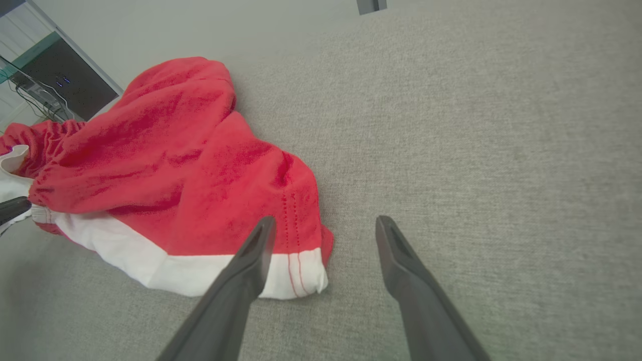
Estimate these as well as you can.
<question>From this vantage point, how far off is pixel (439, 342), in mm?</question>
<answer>Approximately 60 mm.</answer>
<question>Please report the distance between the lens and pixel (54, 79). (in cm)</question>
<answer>140.8 cm or so.</answer>
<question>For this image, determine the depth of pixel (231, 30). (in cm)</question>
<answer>The depth is 67.2 cm.</answer>
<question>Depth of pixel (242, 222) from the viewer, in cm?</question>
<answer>Somewhere near 12.4 cm.</answer>
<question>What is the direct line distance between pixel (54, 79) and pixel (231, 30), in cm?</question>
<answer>About 158.2 cm.</answer>
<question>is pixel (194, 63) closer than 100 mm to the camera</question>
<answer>no</answer>
